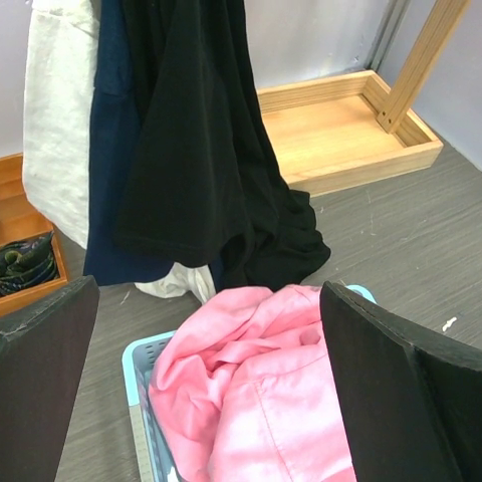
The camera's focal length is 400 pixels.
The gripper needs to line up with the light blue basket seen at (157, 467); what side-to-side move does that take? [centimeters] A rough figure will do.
left 5

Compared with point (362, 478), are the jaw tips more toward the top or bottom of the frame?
top

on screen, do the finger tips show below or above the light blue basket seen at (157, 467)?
above

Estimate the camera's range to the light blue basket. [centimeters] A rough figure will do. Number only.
39

